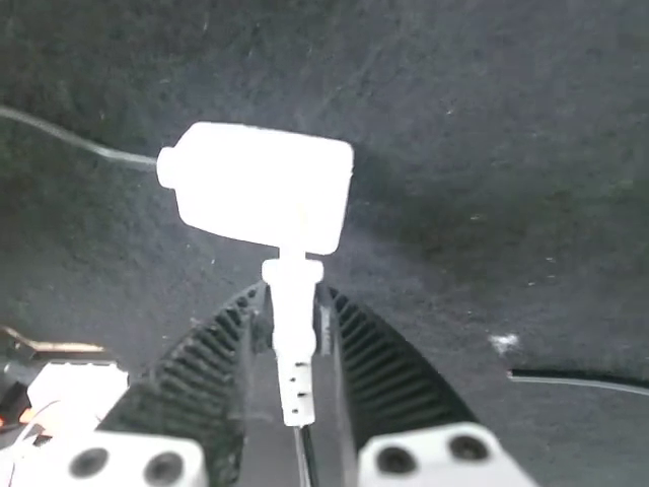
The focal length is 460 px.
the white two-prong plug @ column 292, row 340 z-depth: 12.4 cm
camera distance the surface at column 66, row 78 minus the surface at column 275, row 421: -10.7 cm
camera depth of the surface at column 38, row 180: 16.6 cm
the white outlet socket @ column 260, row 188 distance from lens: 12.8 cm
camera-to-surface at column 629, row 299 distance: 14.4 cm
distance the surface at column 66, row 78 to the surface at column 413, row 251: 11.8 cm
